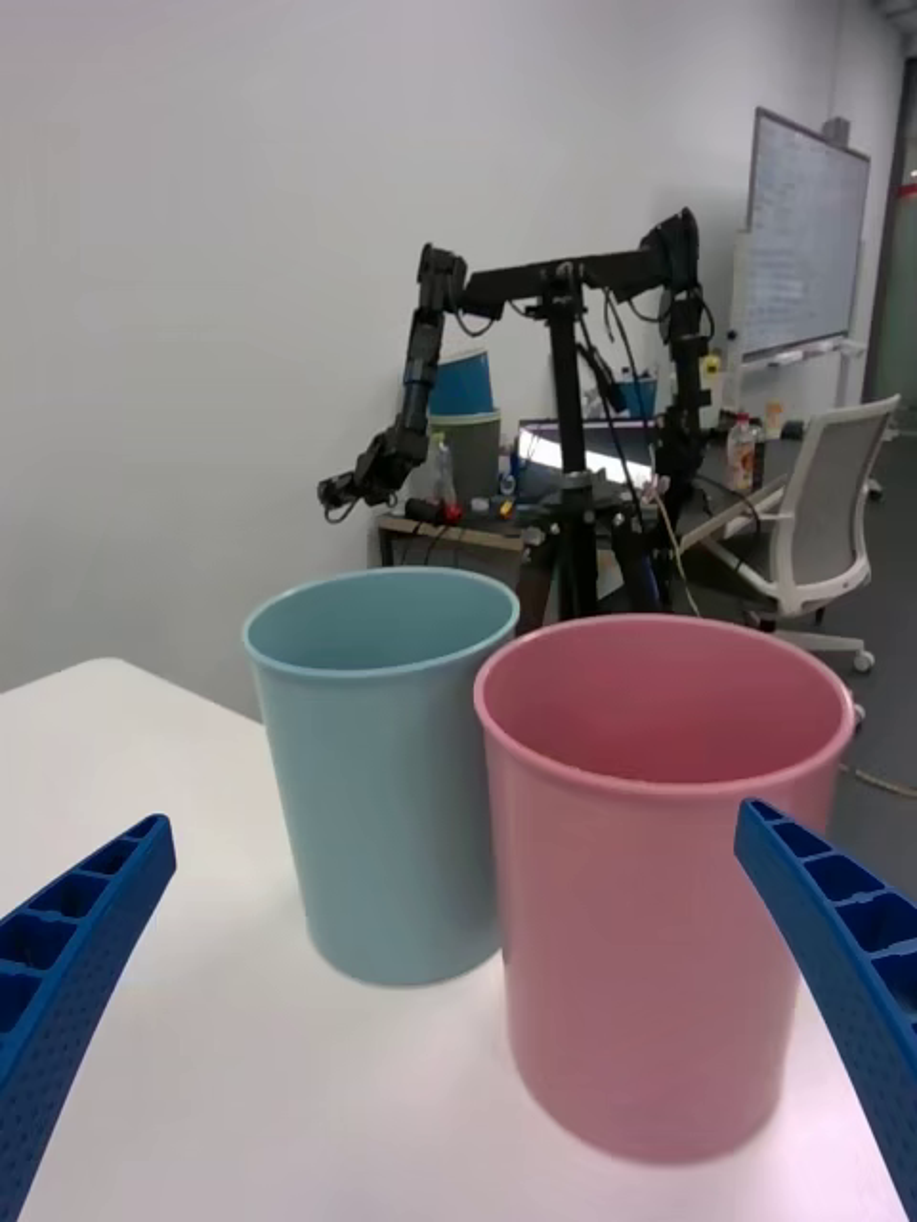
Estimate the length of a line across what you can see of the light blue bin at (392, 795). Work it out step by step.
True size ≈ 26.7 cm
Edges: (381, 569), (381, 986)
Size in pixels = 986 - 569 = 417 px
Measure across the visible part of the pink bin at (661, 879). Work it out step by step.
True size ≈ 26.8 cm
Edges: (577, 1137), (682, 617)
Size in pixels = √((682 - 577)² + (1137 - 617)²) = 530 px
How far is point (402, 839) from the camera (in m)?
0.42
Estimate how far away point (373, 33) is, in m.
1.73
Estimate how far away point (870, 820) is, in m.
1.87
